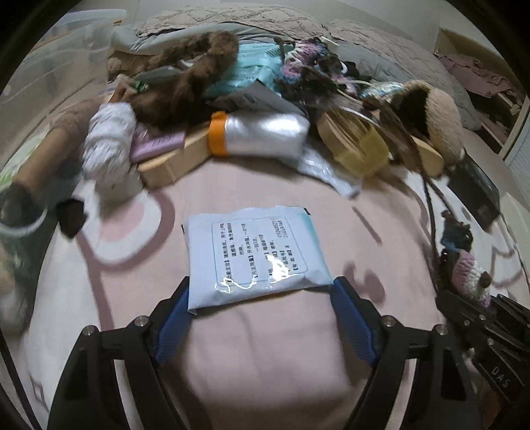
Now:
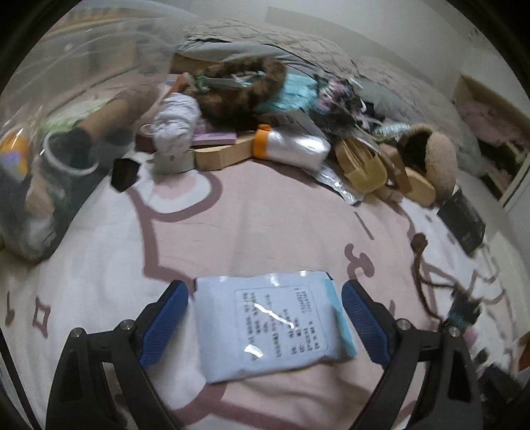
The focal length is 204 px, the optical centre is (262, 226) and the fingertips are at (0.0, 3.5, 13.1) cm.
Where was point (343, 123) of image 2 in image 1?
[321, 91]
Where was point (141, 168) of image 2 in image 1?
[89, 203]
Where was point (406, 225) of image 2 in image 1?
[417, 210]
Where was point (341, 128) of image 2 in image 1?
[319, 97]
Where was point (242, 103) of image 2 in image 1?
[182, 93]
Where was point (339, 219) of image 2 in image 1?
[334, 225]
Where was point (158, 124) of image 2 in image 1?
[88, 150]
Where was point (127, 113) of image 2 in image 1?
[68, 141]
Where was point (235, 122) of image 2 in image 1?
[188, 116]
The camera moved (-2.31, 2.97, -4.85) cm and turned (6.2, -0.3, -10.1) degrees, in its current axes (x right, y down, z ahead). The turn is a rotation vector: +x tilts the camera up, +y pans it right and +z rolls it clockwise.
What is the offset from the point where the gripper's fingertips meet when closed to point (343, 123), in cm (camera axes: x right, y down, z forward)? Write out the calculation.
In image 1: (321, 91)
Lens distortion: too large to triangulate
Depth: about 21.0 cm
Right of the camera: about 9.7 cm
Down from the camera: about -12.5 cm
From the fingertips = (right, down, depth) - fingertips = (9.7, -12.5, 21.0) - (0.0, 3.5, 13.1) = (9.7, -16.0, 7.9) cm
Between the fingers? no
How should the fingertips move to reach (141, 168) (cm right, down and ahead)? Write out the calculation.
In image 1: (89, 203)
Lens distortion: too large to triangulate
Depth: about 19.3 cm
Right of the camera: about -13.6 cm
Down from the camera: about -6.5 cm
From the fingertips = (right, down, depth) - fingertips = (-13.6, -6.5, 19.3) - (0.0, 3.5, 13.1) = (-13.6, -10.0, 6.2) cm
Between the fingers? no
